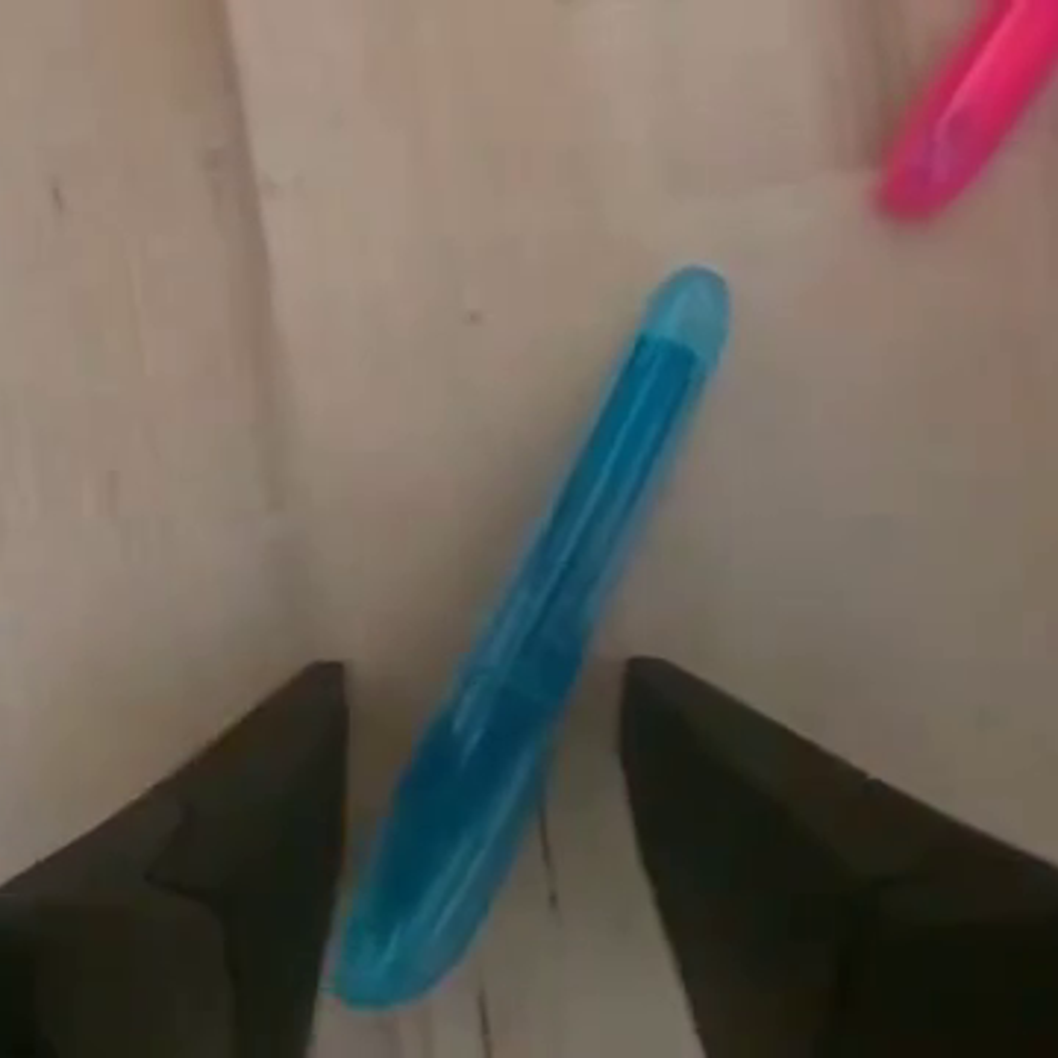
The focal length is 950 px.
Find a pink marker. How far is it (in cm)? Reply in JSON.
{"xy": [977, 110], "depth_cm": 10.7}
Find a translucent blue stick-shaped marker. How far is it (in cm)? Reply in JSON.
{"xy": [545, 624], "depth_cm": 10.6}
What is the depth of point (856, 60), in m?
0.112
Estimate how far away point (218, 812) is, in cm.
6.7
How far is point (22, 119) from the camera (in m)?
0.114
